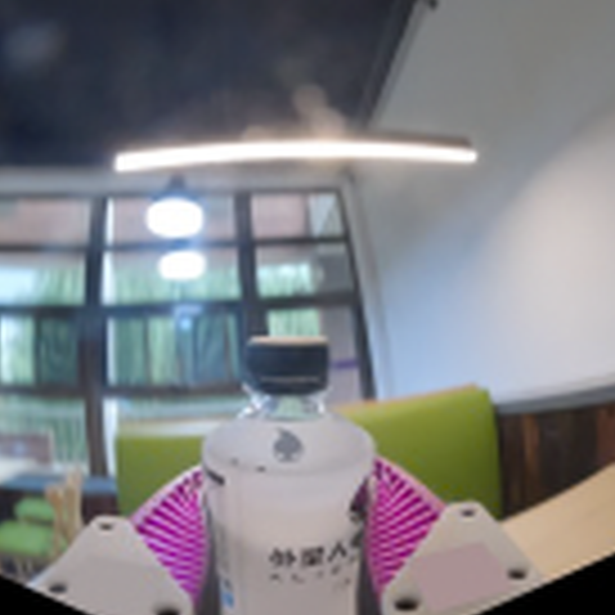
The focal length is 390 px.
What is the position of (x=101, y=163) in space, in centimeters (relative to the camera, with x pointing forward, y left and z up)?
(297.8, 182.5, 128.4)

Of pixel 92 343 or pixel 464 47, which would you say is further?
pixel 92 343

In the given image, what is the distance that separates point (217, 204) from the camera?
347.8cm

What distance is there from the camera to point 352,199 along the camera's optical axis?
12.106 ft

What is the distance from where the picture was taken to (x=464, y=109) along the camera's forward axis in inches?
64.27

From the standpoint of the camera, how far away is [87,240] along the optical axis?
299.9 centimetres

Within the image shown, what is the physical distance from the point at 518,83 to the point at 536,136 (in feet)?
0.816

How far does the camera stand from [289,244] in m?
3.551

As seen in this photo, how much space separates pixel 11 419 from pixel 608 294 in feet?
12.197

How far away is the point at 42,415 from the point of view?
2.487m

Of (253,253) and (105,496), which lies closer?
(105,496)

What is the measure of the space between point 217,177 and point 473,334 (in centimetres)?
265.0

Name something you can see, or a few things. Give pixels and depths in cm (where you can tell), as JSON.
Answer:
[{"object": "green bench seat", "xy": [455, 442], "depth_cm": 134.0}, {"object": "long ceiling light", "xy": [298, 150]}]

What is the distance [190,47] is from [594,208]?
2.379 metres

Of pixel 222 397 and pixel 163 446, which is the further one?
pixel 222 397

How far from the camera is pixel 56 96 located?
2082 mm

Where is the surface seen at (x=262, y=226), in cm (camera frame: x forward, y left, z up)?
(353.6, 40.8, 74.2)

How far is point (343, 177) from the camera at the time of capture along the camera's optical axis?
3.762 meters
